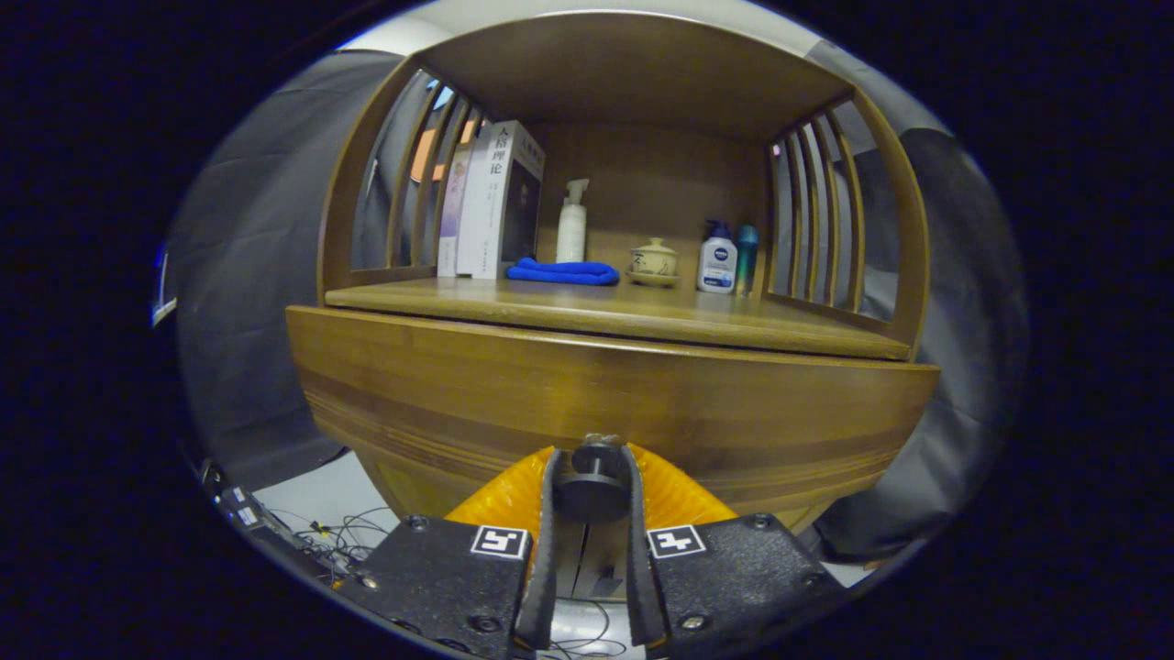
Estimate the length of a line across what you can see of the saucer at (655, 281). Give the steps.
True size ≈ 7.0 cm
Edges: (630, 277), (677, 282)
Apparent size = √((677 - 630)² + (282 - 277)²) = 47 px
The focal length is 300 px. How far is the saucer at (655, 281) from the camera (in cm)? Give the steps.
Depth = focal length · true size / apparent size = 300 · 7.0 / 47 = 44.7 cm
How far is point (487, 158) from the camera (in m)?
0.323
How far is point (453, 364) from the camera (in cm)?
15.2
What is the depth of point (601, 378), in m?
0.145
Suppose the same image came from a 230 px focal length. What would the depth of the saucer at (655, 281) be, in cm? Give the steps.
Depth = focal length · true size / apparent size = 230 · 7.0 / 47 = 34.3 cm
